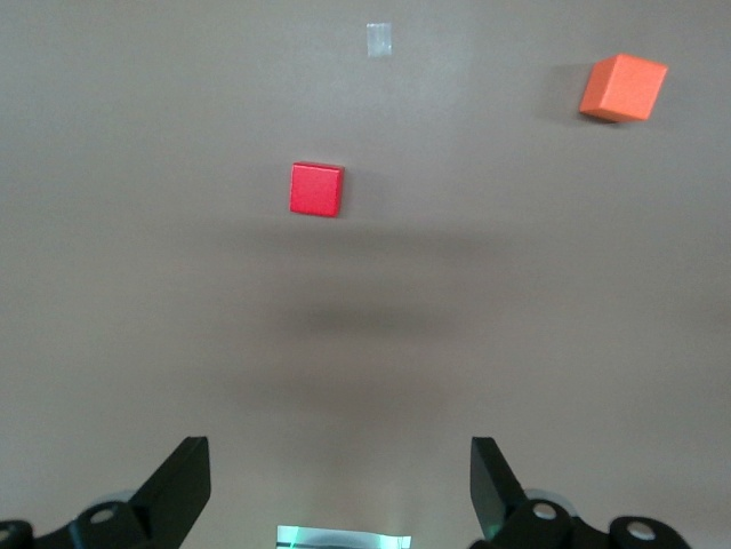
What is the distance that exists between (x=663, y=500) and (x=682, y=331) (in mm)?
259

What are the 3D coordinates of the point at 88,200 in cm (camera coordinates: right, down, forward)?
(-31.9, -8.9, 49.9)

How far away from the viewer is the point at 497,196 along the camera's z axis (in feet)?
1.608

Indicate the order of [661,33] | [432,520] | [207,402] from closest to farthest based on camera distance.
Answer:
[661,33] < [207,402] < [432,520]

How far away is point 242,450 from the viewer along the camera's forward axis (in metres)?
0.599

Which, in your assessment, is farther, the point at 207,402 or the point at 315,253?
the point at 207,402

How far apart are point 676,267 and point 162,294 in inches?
23.96

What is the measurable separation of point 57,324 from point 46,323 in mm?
14

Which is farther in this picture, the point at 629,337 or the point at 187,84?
the point at 629,337

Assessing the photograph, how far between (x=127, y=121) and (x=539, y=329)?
1.725 ft

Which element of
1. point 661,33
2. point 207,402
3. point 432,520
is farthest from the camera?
point 432,520

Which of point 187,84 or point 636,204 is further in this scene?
point 636,204

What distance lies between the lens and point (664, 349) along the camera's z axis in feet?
1.782

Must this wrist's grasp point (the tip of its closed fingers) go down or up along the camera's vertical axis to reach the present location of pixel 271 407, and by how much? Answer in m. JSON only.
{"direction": "down", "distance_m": 0.105}

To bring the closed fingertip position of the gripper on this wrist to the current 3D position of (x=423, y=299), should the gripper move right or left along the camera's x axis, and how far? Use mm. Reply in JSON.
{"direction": "right", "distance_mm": 75}

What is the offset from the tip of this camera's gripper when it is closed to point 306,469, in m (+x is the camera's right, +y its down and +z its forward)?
(-0.076, 0.199, 0.443)

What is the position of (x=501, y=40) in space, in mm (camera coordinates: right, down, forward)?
(134, -240, 442)

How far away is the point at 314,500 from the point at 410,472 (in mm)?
143

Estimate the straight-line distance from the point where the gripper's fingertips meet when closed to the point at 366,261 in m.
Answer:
0.361

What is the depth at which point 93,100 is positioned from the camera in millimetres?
466

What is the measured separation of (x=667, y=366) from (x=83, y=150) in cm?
73.5

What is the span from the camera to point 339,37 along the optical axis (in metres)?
0.444

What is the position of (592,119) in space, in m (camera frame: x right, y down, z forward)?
(0.235, -0.169, 0.464)

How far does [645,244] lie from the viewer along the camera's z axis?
504 millimetres

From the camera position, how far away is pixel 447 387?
0.564 m

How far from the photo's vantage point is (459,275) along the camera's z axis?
518mm

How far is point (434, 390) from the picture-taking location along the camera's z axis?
0.566 m
